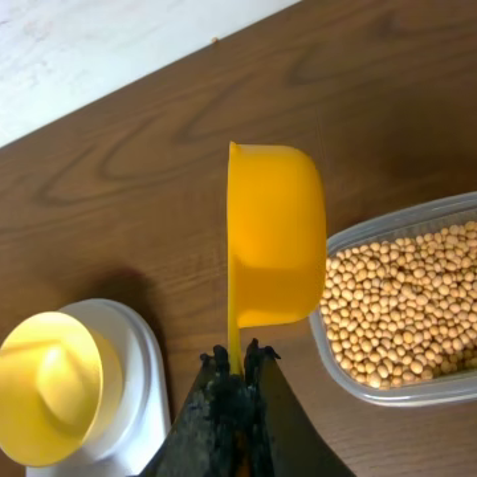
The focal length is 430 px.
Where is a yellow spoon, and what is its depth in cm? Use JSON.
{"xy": [276, 200], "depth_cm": 10.7}
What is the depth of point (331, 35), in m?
0.435
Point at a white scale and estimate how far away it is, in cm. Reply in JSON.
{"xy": [129, 443], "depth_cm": 36.4}
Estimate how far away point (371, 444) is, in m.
0.318
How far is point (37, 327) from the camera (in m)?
0.368
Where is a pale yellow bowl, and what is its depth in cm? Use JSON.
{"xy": [54, 375], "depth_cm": 39.0}
